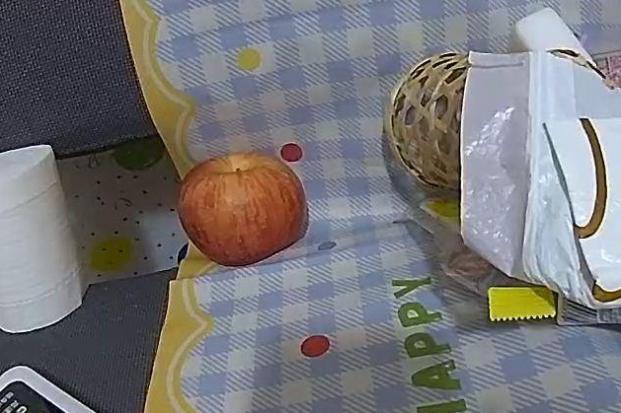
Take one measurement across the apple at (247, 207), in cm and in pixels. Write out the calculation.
Physical size ≈ 8.1 cm
Opposite edges: (181, 221), (305, 196)
Size in the image = √((305 − 181)² + (221 − 196)²) = 126 px
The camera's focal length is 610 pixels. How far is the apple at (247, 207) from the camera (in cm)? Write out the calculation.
Depth = focal length × physical size / size in the image = 610 × 8.1 / 126 = 39.2 cm
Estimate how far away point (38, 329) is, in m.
0.351
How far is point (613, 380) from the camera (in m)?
0.259
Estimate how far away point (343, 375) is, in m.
0.300
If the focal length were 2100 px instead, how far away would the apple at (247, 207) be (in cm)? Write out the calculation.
Depth = focal length × physical size / size in the image = 2100 × 8.1 / 126 = 135.0 cm
